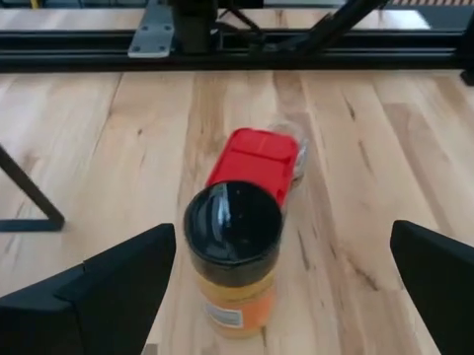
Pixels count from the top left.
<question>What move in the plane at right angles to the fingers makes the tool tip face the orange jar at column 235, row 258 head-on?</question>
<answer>2.0 cm left and 1.8 cm down</answer>
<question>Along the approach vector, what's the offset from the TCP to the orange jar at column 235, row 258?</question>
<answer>1.4 cm</answer>
